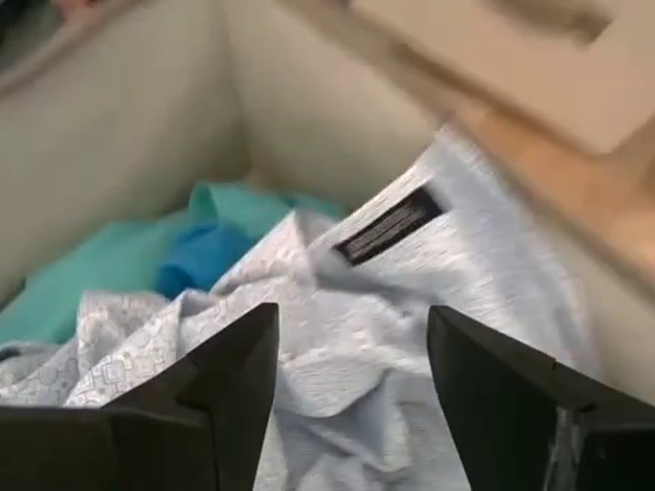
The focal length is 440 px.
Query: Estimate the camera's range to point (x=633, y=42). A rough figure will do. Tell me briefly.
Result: Somewhere near 33 centimetres.
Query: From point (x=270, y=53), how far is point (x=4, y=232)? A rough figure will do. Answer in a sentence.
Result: They're about 17 centimetres apart.
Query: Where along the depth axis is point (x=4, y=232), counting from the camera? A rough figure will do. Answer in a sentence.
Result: That's 21 centimetres.
